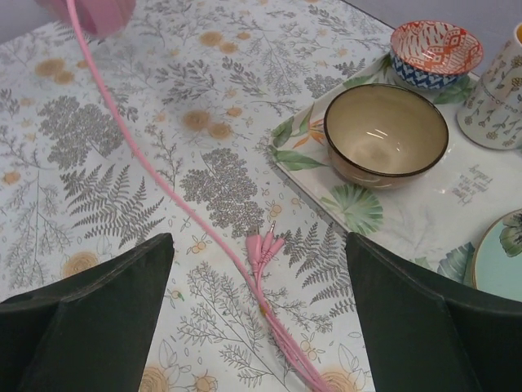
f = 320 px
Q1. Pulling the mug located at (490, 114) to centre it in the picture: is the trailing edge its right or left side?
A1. Right

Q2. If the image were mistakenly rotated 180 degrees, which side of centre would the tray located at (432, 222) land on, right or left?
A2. Left

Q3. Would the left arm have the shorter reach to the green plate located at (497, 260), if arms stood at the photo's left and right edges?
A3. No

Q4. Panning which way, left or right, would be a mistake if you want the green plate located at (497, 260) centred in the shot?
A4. Left

